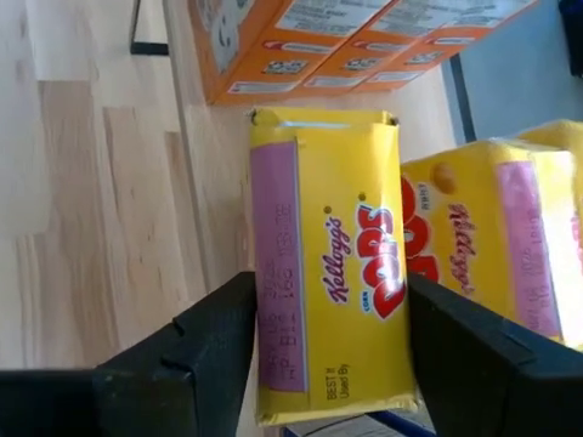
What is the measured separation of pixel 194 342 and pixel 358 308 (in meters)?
0.037

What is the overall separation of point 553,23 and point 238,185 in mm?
2727

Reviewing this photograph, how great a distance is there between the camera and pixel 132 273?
32.2cm

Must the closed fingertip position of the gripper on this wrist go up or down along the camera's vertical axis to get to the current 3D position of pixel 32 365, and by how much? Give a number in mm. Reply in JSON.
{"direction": "down", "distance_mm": 89}

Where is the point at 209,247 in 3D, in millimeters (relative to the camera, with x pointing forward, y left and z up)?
(204, 42, -15)

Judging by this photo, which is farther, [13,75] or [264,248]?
[13,75]

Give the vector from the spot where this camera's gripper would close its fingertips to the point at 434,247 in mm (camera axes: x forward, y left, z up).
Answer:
(17, -34, 10)

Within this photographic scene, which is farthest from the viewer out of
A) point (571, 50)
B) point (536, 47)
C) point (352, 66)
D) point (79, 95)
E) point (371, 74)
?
point (571, 50)

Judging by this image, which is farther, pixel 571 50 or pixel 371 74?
pixel 571 50

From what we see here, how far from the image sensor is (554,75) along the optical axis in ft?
7.056

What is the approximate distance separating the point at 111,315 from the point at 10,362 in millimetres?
71

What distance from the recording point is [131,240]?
1.064 feet

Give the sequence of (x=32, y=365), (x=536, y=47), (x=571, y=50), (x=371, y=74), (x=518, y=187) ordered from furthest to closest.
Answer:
(x=571, y=50)
(x=536, y=47)
(x=32, y=365)
(x=371, y=74)
(x=518, y=187)

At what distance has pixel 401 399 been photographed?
0.285 feet

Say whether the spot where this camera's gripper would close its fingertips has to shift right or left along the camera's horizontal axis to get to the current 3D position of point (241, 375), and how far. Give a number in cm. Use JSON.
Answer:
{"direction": "left", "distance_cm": 2.3}

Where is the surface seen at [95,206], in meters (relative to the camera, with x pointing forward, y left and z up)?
(0.315, 0.157, 0.009)

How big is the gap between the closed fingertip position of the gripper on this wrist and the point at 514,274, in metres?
0.055

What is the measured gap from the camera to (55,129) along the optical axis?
0.308 m

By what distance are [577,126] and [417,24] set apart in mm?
73

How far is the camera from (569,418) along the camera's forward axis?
0.047m

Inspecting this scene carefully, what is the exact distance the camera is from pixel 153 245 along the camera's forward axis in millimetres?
332

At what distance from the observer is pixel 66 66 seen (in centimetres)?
31.7

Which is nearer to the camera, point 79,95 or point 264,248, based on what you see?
point 264,248

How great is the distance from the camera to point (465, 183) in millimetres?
122

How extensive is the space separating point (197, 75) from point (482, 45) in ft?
6.880

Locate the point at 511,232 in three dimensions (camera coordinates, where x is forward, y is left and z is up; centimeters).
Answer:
(11.7, -6.6, -0.4)

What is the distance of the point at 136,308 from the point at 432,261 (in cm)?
26.6
